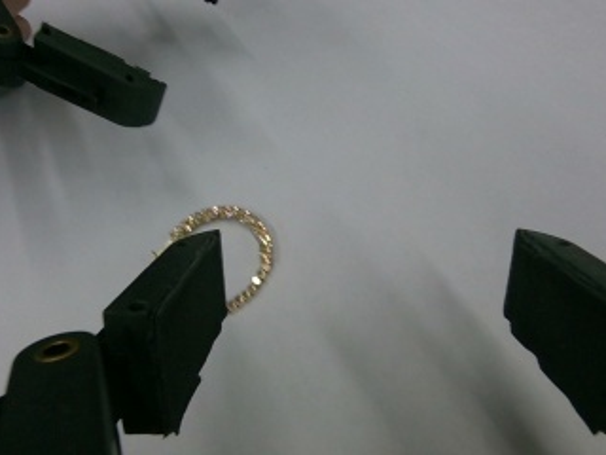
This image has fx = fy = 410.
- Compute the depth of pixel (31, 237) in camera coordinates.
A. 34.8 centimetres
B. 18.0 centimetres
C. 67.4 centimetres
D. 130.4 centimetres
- B. 18.0 centimetres
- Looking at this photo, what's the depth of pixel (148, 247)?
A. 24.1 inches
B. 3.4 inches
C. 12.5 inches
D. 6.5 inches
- D. 6.5 inches
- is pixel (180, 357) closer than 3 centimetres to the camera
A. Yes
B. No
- B. No
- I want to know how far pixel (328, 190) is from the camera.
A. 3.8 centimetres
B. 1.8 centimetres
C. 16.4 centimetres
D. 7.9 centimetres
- C. 16.4 centimetres
